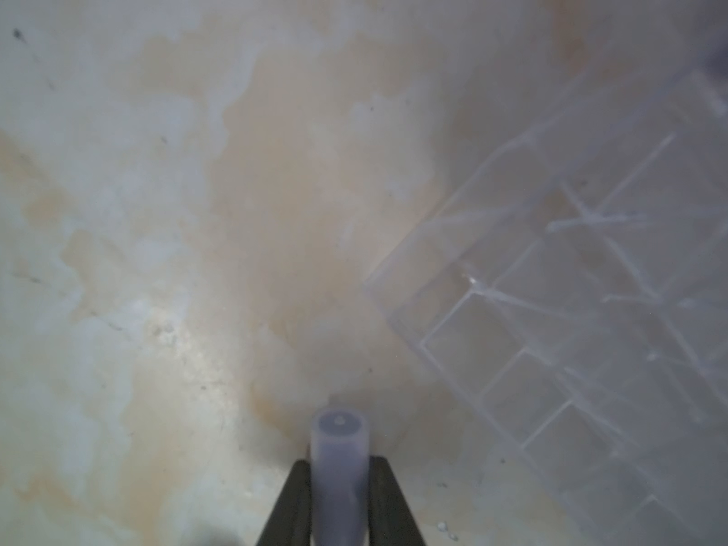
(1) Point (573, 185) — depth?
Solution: I'd estimate 9.2 cm.
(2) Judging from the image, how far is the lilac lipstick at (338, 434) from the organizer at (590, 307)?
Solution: Just about 8.2 cm.
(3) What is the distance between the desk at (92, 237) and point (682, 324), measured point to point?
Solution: Approximately 17.3 cm.
